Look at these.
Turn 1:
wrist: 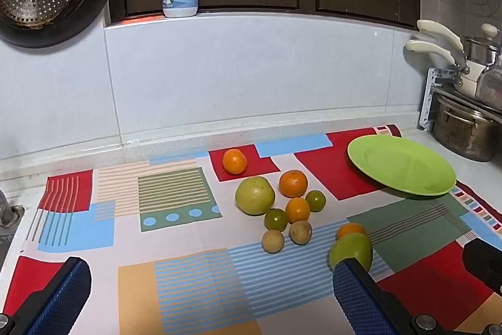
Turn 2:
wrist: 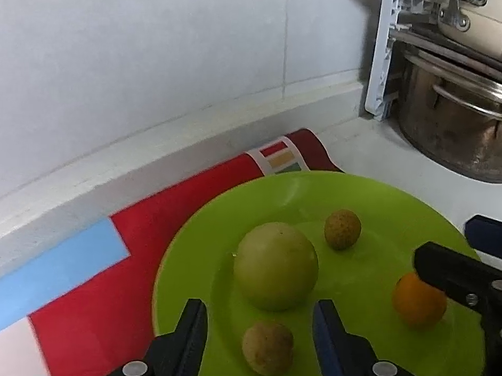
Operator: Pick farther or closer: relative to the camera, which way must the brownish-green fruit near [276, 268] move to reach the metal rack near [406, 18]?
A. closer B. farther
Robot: B. farther
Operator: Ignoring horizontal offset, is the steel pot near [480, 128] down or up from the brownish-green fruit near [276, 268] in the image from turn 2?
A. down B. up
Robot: B. up
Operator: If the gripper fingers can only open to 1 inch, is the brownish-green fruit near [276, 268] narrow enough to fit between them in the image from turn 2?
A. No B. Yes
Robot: A. No
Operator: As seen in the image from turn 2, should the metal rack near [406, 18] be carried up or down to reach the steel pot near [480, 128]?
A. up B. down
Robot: B. down
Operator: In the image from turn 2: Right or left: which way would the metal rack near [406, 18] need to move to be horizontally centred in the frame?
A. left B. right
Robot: A. left
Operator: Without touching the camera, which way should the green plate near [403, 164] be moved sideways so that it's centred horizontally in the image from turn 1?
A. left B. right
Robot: A. left
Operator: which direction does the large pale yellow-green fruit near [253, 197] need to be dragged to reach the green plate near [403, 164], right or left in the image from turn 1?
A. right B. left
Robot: A. right
